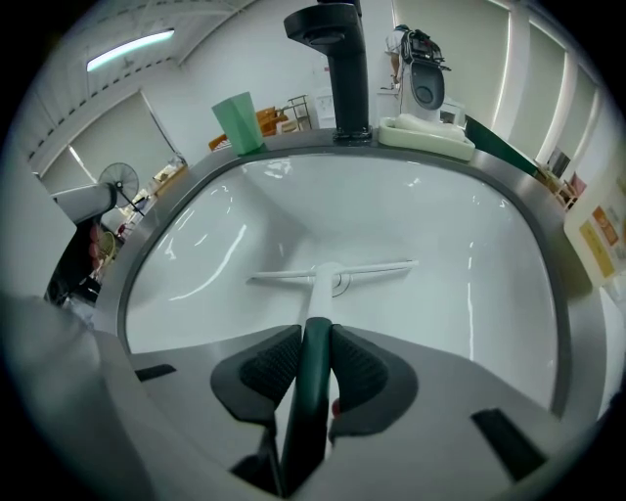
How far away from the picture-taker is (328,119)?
1827 mm

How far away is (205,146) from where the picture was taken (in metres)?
3.025

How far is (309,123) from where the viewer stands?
7.529 feet

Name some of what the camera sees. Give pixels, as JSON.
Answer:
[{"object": "squeegee", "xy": [332, 275]}, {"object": "white sink", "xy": [489, 244]}]

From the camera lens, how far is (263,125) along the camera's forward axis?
197.4 cm
